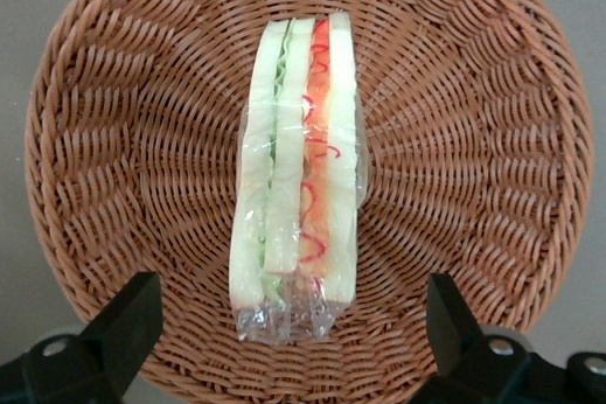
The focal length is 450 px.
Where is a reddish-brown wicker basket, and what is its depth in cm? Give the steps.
Pixel: (118, 83)
Edges: (25, 144), (591, 144)
Apparent size = 591 - 25 = 566 px
Actual size: about 28.9 cm
Depth = focal length * actual size / apparent size = 450 * 28.9 / 566 = 23.0 cm
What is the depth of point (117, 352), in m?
0.12
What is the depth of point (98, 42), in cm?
23.3
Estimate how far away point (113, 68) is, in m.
0.25
